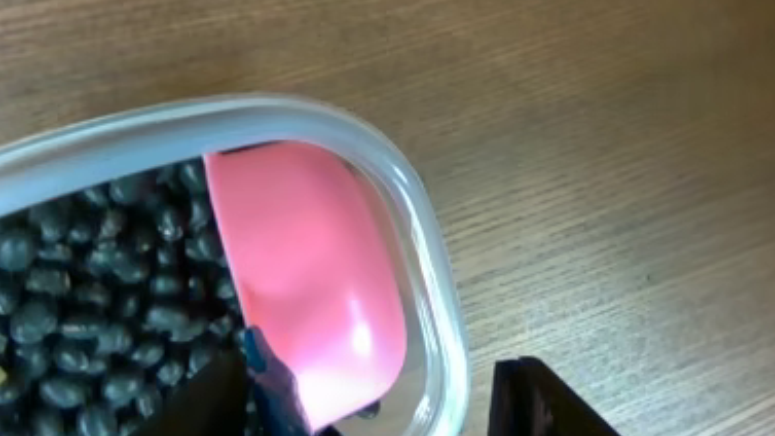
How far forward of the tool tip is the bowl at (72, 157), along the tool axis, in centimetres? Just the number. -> 5
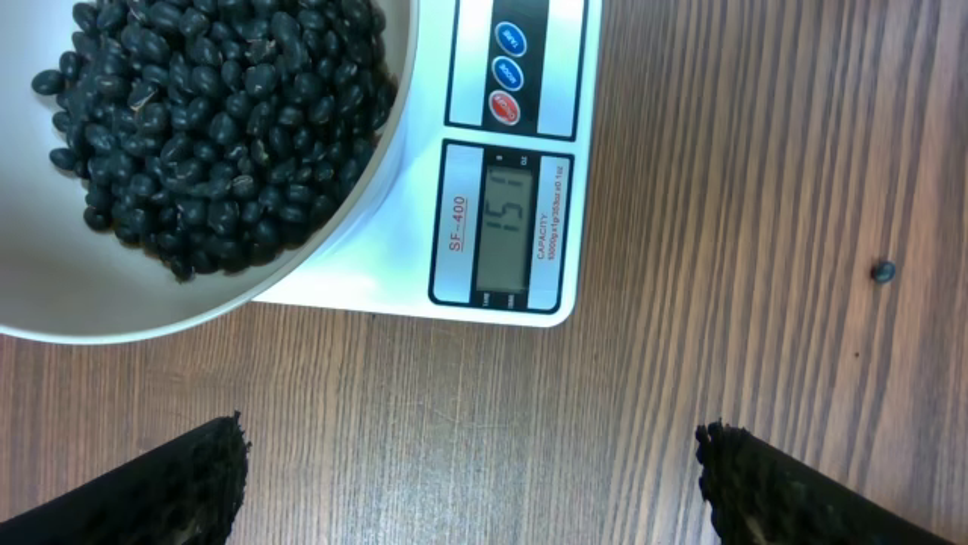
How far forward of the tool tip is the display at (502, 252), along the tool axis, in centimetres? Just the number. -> 12
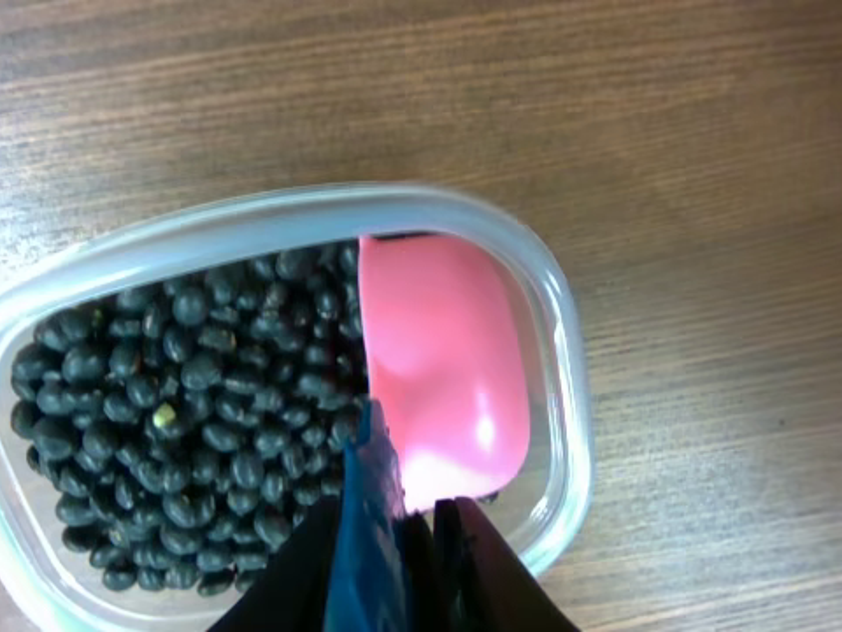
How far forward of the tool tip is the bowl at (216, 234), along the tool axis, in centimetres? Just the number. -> 5
